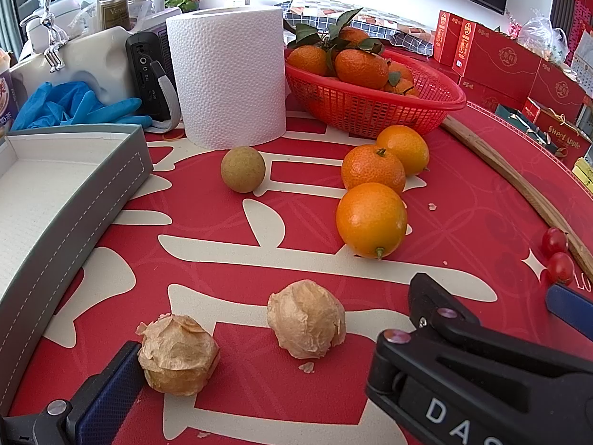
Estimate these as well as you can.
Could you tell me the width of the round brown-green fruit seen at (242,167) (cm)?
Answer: 2.5 centimeters.
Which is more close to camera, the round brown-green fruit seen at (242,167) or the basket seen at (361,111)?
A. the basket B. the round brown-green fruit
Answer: B
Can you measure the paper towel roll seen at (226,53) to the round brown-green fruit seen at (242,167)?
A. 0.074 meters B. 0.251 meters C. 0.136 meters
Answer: A
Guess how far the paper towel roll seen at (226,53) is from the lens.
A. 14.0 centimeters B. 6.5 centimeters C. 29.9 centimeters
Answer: A
